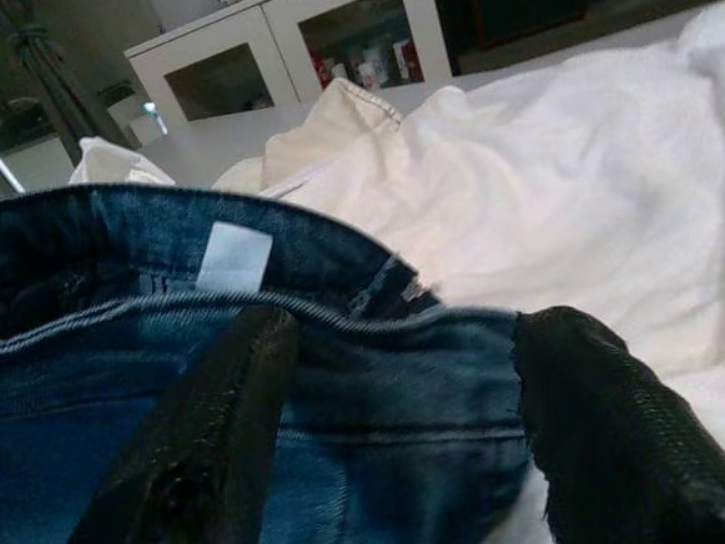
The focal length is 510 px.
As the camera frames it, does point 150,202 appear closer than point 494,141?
Yes

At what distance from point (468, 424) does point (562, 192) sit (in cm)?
20.0

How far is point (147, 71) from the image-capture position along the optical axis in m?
1.298

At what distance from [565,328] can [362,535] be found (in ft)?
0.269

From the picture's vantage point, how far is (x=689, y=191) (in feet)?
0.822

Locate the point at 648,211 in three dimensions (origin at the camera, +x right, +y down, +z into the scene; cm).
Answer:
(14.6, -3.1, 25.2)

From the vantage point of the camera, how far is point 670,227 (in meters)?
0.237

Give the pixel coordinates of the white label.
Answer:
(235,257)

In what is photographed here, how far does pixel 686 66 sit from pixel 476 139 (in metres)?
0.160

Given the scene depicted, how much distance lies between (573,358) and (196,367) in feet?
0.196

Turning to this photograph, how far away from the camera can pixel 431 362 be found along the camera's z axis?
0.137m

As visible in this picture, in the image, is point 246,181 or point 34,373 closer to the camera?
point 34,373

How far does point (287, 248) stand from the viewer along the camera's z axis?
174 millimetres

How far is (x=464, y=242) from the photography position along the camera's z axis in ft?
0.938

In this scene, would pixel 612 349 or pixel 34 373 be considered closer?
pixel 612 349

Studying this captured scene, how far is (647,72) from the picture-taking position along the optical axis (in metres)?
0.378

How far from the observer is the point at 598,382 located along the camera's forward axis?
0.072 metres

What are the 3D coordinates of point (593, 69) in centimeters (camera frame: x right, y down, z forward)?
(19.4, -17.1, 41.7)
